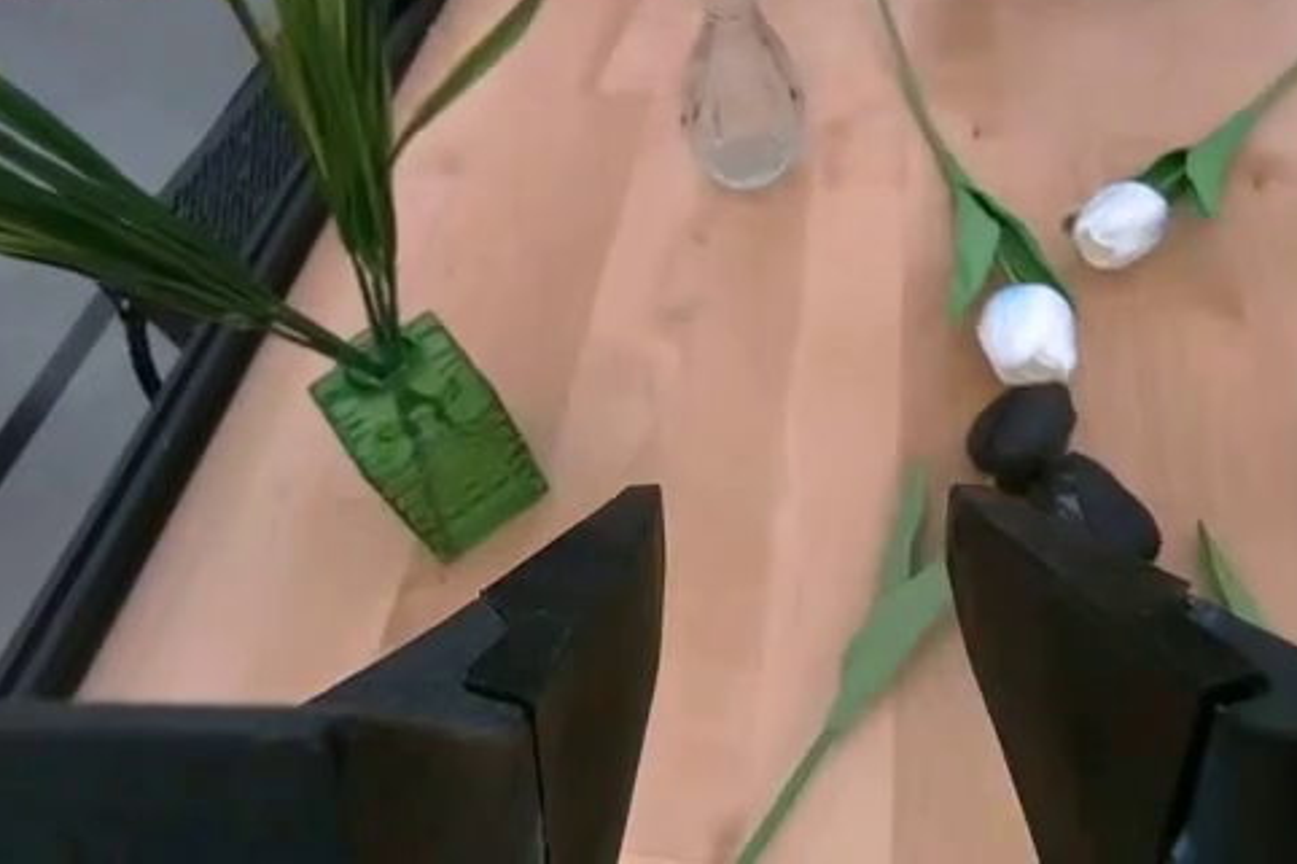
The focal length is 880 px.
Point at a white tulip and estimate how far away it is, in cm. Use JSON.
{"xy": [1026, 329], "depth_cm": 33.7}
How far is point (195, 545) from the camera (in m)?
0.356
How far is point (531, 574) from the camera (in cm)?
7.9
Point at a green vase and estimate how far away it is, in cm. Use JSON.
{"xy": [421, 421], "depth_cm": 29.3}
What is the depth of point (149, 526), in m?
0.358
